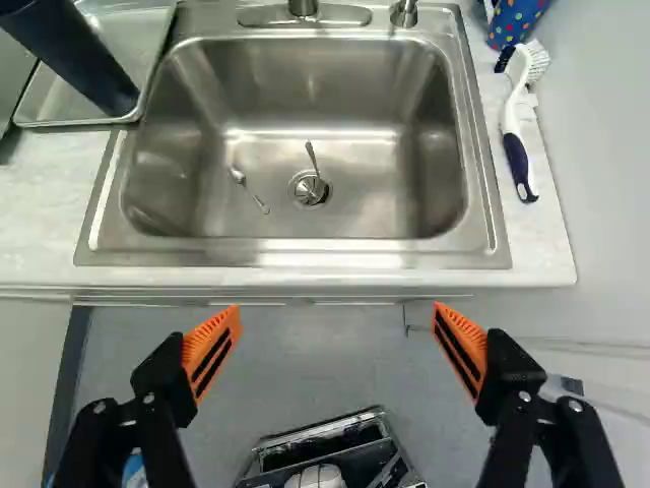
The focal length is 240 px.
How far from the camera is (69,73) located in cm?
30.7

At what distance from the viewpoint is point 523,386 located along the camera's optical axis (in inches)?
4.25

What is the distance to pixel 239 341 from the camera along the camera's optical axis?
3.668ft

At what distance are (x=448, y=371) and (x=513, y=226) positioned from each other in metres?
0.985

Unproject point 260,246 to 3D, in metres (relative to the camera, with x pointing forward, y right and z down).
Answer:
(0.349, -0.105, -0.010)

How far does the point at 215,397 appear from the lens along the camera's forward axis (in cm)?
105.5

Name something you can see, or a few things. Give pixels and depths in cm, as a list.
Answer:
- spoon [250,191]: 59.3 cm
- tray [62,104]: 40.6 cm

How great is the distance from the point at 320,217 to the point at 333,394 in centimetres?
86.6

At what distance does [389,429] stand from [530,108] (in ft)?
3.868

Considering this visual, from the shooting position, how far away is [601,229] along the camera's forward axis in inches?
11.68

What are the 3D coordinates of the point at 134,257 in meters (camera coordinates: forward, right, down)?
(0.345, -0.284, 0.006)

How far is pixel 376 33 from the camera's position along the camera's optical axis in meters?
0.450

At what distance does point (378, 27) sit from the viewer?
45.3cm

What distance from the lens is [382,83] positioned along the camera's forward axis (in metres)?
0.529

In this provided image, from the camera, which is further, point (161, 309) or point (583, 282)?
point (161, 309)

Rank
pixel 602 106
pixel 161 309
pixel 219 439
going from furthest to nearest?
1. pixel 161 309
2. pixel 219 439
3. pixel 602 106

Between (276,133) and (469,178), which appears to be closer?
(469,178)

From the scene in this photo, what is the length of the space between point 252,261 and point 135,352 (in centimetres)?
113.9
